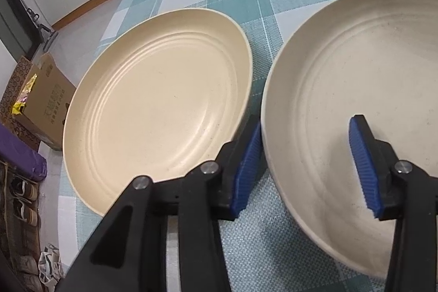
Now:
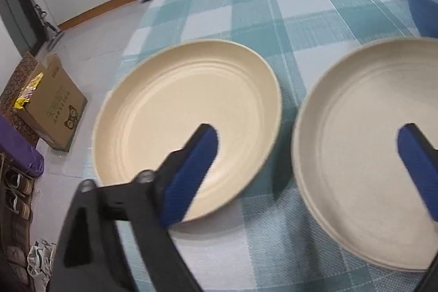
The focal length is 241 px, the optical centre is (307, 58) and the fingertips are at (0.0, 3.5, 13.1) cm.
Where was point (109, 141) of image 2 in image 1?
[80, 131]
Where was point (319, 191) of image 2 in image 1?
[295, 176]
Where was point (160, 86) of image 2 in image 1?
[131, 66]
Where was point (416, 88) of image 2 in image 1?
[418, 44]
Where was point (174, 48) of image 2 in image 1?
[144, 22]
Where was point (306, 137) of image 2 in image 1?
[278, 107]
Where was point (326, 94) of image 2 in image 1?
[304, 52]
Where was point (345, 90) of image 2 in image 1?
[329, 46]
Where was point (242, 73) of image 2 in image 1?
[214, 41]
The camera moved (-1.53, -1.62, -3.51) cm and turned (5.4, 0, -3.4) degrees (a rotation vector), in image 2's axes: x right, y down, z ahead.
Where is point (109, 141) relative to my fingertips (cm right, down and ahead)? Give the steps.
Same point in image 1: (80, 131)
Lens distortion: too large to triangulate
Depth by eye ~ 16.9 cm
Right of the camera ~ -19.8 cm
Down from the camera ~ 8.3 cm
From the fingertips = (right, down, depth) - fingertips = (-19.8, 8.3, 16.9) - (0.0, 3.5, 13.1) = (-19.8, 4.8, 3.8) cm
Between the fingers? no
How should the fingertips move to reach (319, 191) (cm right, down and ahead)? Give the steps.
Same point in image 1: (295, 176)
Lens distortion: too large to triangulate
Depth by eye ~ 14.3 cm
Right of the camera ~ 0.8 cm
Down from the camera ~ 8.8 cm
From the fingertips = (right, down, depth) - fingertips = (0.8, 8.8, 14.3) - (0.0, 3.5, 13.1) = (0.8, 5.3, 1.2) cm
Between the fingers? no
